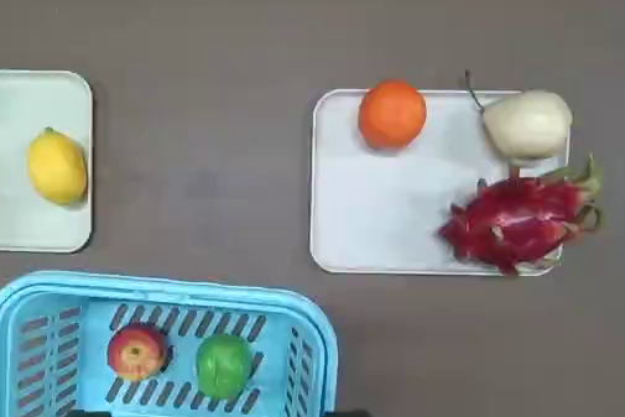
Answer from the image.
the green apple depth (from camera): 0.53 metres
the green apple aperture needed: 0.07 metres
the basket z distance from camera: 0.45 metres
